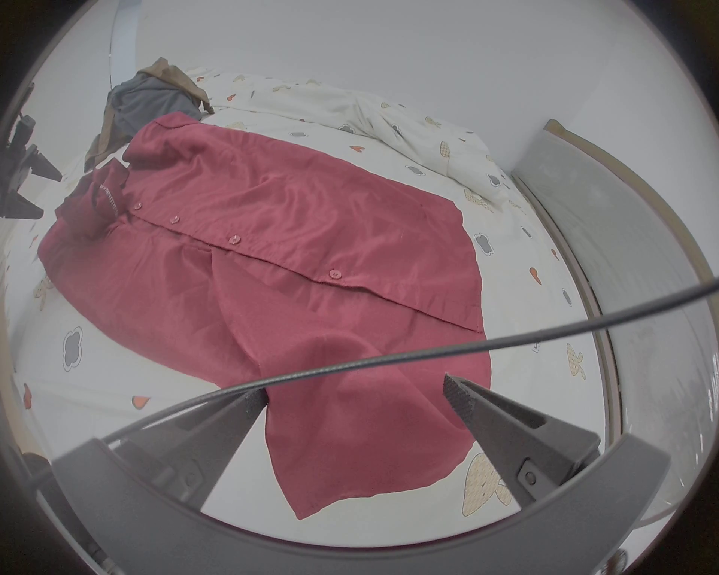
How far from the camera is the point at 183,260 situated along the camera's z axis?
14.5 cm

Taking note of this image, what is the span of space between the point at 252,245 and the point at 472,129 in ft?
3.703

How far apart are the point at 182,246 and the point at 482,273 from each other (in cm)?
36.9

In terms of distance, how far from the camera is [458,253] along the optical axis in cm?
24.0

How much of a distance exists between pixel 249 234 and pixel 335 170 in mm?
172

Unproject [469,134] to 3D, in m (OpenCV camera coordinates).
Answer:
(0.472, -0.656, 0.620)

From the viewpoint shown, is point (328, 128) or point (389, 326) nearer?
point (389, 326)

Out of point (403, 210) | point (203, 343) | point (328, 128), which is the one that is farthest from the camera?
point (328, 128)

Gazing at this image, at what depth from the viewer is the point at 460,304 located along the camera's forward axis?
19.0cm

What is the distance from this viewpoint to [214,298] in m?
0.134

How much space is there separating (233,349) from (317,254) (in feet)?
0.368

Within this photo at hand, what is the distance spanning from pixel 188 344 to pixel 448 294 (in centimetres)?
23.3

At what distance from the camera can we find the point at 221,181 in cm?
21.3

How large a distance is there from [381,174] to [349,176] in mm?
88

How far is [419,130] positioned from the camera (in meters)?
0.398

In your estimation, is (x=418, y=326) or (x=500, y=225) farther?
(x=500, y=225)

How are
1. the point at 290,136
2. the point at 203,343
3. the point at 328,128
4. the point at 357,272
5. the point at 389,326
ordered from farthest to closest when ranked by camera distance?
the point at 328,128 → the point at 290,136 → the point at 357,272 → the point at 389,326 → the point at 203,343

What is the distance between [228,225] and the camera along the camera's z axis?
17.7 centimetres

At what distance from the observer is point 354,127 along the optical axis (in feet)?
1.428

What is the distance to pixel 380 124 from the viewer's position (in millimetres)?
405

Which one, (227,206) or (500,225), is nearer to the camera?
(227,206)

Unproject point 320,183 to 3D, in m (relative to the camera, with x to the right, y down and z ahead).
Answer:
(-0.055, -0.147, 0.252)

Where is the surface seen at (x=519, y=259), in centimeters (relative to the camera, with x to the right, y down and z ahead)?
(31.1, -5.6, 30.9)
